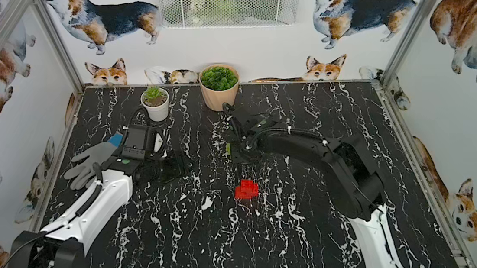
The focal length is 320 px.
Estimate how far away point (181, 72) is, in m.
1.269
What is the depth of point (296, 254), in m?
0.846
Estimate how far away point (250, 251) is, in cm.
84.9
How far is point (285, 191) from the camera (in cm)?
96.2
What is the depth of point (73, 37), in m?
1.110
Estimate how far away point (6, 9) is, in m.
0.844
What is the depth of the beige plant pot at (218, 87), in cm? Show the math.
Physical size ≈ 13.1 cm
Opposite edges: (199, 87), (238, 87)
Apparent size = 238 - 199 = 39 px
Depth = focal length * physical size / apparent size = 320 * 13.1 / 39 = 107.5 cm
